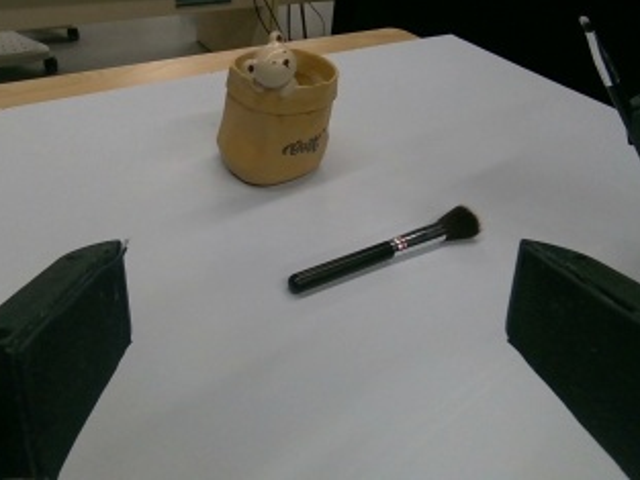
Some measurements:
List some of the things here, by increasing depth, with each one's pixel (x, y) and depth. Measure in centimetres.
1. white animal figurine: [272, 66], 26.5 cm
2. black makeup brush: [459, 223], 30.2 cm
3. yellow pot: [266, 137], 30.3 cm

